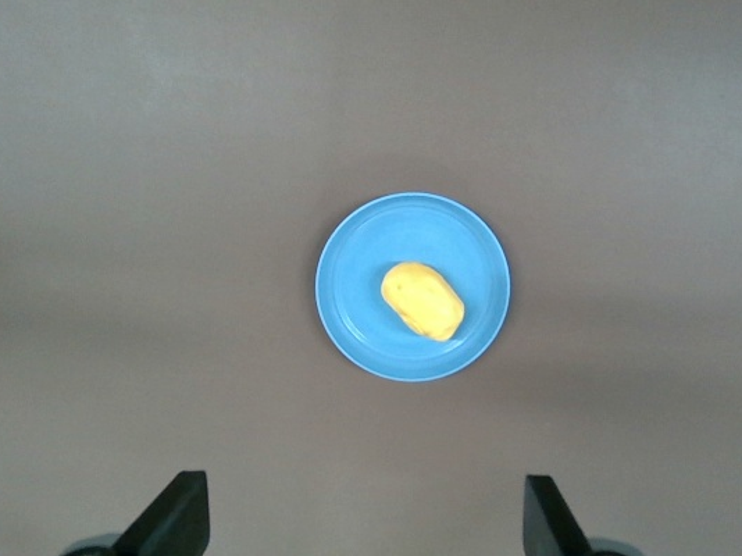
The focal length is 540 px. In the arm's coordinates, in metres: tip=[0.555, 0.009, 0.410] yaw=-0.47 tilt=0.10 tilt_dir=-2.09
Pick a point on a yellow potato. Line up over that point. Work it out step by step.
Yellow potato: pixel (417, 289)
Going straight down, the gripper lands at: (393, 271)
Offset right in the picture: about 0.023 m
Offset up in the picture: about -0.016 m
Picture right, in the arm's axes = (cos(yaw), sin(yaw)) = (cos(-0.47), sin(-0.47)) = (0.892, -0.453)
Picture up, in the arm's axes = (-sin(yaw), cos(yaw)) = (0.453, 0.892)
Move = offset right * picture right + offset up * picture up = 0.023 * (0.892, -0.453) + (-0.016) * (0.453, 0.892) = (0.013, -0.025) m
Goal = tip + move = (0.555, 0.009) + (0.013, -0.025) = (0.568, -0.016) m
Distance to move = sqrt(0.013^2 + (-0.025)^2) = 0.028 m
Lined up already (within 0.02 m)? 0.028 >= 0.02, so no
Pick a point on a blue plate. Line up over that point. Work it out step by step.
Blue plate: pixel (423, 227)
Going straight down, the gripper lands at: (393, 271)
Offset right in the picture: about 0.030 m
Offset up in the picture: about 0.040 m
Picture right, in the arm's axes = (cos(yaw), sin(yaw)) = (cos(-0.47), sin(-0.47)) = (0.892, -0.453)
Picture up, in the arm's axes = (-sin(yaw), cos(yaw)) = (0.453, 0.892)
Move = offset right * picture right + offset up * picture up = 0.030 * (0.892, -0.453) + 0.040 * (0.453, 0.892) = (0.045, 0.022) m
Goal = tip + move = (0.555, 0.009) + (0.045, 0.022) = (0.600, 0.031) m
Distance to move = sqrt(0.045^2 + 0.022^2) = 0.050 m
Lined up already (within 0.02 m)? 0.050 >= 0.02, so no
